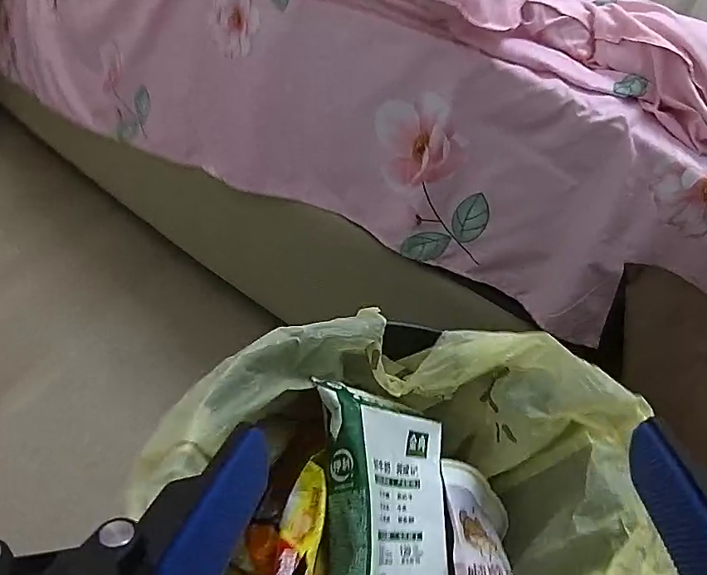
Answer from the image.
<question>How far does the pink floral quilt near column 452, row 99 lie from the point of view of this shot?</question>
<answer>0.500 m or so.</answer>
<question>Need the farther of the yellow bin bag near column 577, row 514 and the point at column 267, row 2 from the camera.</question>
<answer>That's the point at column 267, row 2.</answer>
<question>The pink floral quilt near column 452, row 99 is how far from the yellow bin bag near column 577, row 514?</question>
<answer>~0.421 m</answer>
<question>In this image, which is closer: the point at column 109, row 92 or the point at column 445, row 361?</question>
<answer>The point at column 445, row 361 is nearer.</answer>
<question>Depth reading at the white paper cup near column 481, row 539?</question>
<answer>Approximately 0.236 m.</answer>
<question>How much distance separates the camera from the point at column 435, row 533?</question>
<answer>About 0.235 m from the camera.</answer>
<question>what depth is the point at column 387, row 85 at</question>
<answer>0.530 m or so.</answer>
